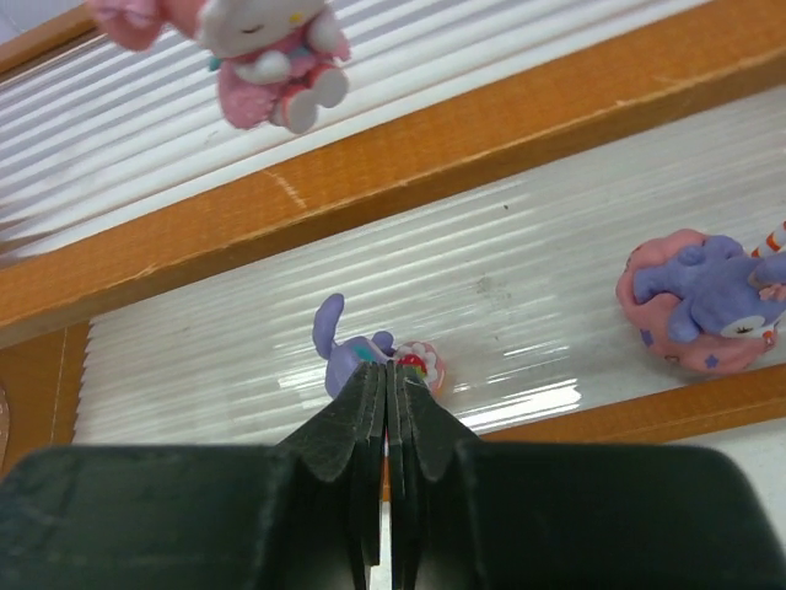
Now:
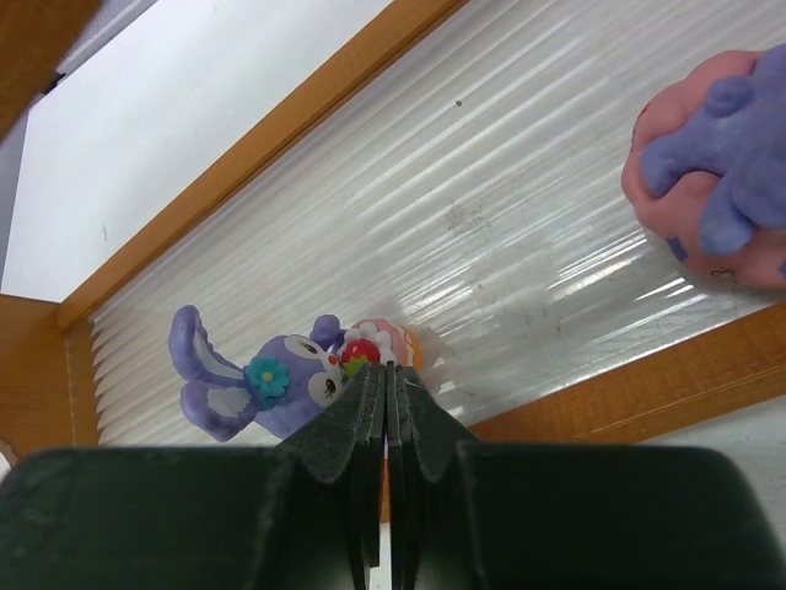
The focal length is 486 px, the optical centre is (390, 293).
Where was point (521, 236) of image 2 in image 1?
[533, 309]
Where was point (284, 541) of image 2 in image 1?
on the gripper
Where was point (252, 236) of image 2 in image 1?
[299, 258]
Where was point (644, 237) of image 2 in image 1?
[618, 329]
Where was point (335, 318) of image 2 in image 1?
[390, 335]
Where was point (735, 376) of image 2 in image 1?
[674, 418]
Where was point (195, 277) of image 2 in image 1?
[231, 278]
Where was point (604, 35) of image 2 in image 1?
[609, 193]
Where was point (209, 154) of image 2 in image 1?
hidden
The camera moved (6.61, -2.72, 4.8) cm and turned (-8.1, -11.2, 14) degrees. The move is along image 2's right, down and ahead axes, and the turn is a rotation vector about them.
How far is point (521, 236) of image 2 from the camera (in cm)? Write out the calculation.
Match in image 1: (533, 309)
Lens distortion: small
Corrected for the turn = (533, 309) rotated by (8.1, 11.2, -14) degrees = (636, 188)
Parallax in x = 636 - 521 = 115 px
Pixels from centre = 636 - 390 = 246 px
Depth = (focal length * move right - pixels from centre * move ahead) / parallax = (486 * 6.61 - 246 * 4.8) / 115 = (3212.46 - 1180.8) / 115 = 2031.66 / 115 = 17.7 cm
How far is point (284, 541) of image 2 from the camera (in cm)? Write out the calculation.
Match in image 1: it moves with the camera, so can't triangulate
Depth by eye ~ 3.7 cm
